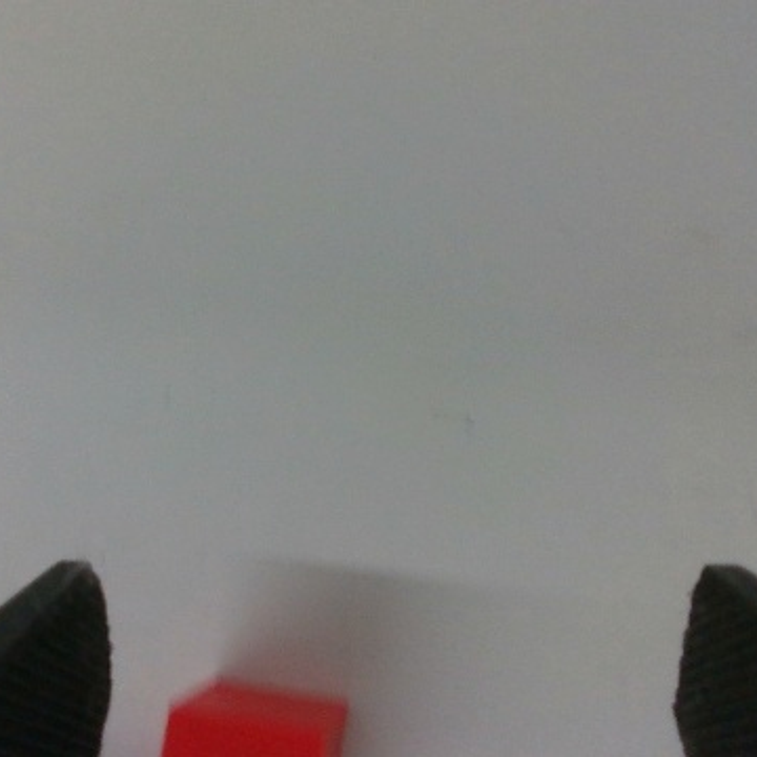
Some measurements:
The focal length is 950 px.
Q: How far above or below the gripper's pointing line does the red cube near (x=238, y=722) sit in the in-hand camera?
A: Down 13.7 centimetres
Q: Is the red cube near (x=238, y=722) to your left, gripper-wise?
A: Yes
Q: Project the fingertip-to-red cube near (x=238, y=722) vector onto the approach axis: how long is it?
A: 14.6 centimetres
